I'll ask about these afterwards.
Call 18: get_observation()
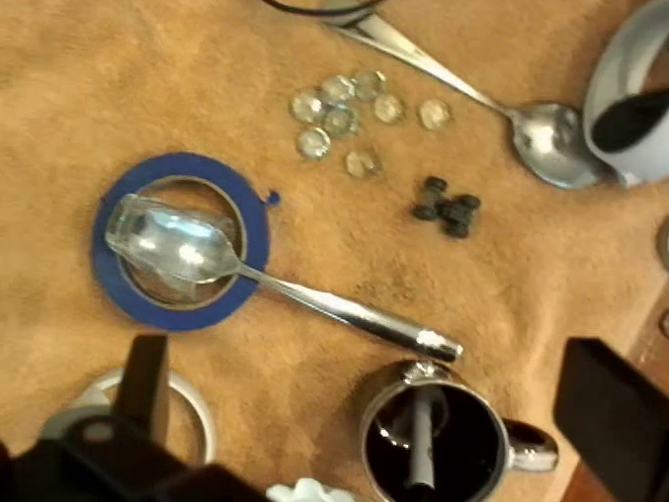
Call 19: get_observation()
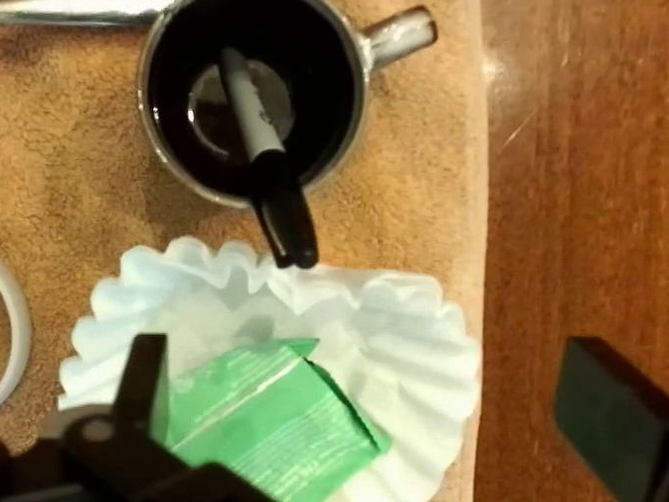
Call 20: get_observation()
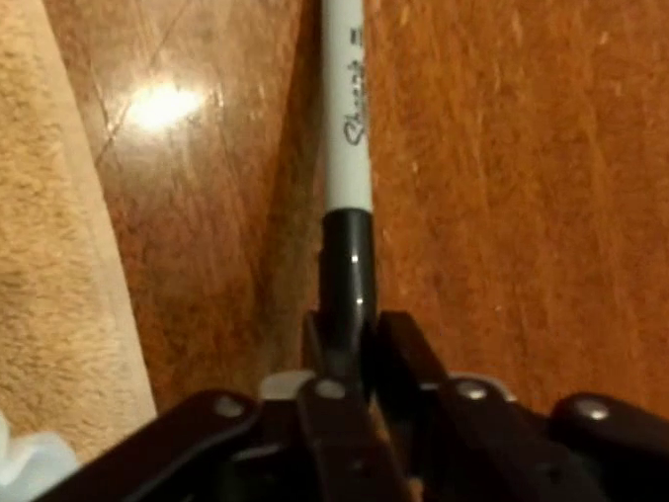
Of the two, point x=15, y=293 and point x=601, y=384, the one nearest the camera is point x=15, y=293.
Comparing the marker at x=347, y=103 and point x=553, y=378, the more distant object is point x=553, y=378.
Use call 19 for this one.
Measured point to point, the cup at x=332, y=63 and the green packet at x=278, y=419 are 0.142 meters apart.
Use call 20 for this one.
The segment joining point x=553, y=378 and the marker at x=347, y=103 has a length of 0.122 meters.
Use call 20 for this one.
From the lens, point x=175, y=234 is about 0.193 meters away.
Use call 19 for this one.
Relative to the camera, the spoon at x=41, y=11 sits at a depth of 0.270 meters.
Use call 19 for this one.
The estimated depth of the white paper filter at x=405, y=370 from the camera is 0.317 meters.
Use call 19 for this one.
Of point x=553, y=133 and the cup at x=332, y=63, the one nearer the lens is the cup at x=332, y=63.
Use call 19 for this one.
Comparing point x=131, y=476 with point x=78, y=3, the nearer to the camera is point x=131, y=476.
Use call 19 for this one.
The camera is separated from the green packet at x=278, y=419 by 0.297 meters.
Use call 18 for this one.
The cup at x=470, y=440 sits 0.416 meters from the camera.
